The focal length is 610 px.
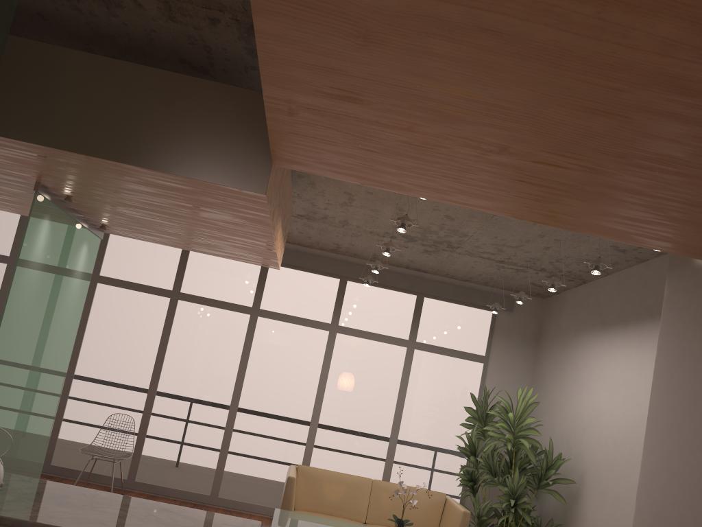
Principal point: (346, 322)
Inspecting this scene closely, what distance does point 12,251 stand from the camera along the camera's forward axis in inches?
296

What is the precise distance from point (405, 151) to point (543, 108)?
0.77 m

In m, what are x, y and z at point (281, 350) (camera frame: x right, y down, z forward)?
(-0.82, 0.36, 7.64)

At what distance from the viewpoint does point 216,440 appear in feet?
24.5

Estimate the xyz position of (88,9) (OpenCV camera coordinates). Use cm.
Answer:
(-141, -170, 330)

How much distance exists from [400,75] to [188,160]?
1557mm

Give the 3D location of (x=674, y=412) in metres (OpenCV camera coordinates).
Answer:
(1.93, 0.53, 3.56)

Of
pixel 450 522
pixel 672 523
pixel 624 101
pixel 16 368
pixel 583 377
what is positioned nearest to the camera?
pixel 624 101

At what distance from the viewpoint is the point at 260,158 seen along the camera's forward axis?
3357 millimetres

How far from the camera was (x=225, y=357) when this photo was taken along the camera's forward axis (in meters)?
7.58

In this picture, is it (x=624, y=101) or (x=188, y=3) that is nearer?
(x=624, y=101)

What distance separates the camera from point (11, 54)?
331 centimetres

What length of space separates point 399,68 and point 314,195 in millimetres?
3580

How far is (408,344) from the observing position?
306 inches

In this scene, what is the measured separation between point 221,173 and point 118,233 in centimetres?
236

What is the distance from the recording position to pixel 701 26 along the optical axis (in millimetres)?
1643

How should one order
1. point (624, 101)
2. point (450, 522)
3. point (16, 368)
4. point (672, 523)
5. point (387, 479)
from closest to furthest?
point (624, 101), point (672, 523), point (16, 368), point (450, 522), point (387, 479)

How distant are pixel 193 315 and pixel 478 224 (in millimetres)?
3839

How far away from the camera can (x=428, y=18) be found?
6.05ft

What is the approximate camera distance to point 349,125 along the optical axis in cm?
268

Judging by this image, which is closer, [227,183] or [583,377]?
[227,183]

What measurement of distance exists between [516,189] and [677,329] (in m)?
1.54

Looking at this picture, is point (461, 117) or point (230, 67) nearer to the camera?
point (461, 117)
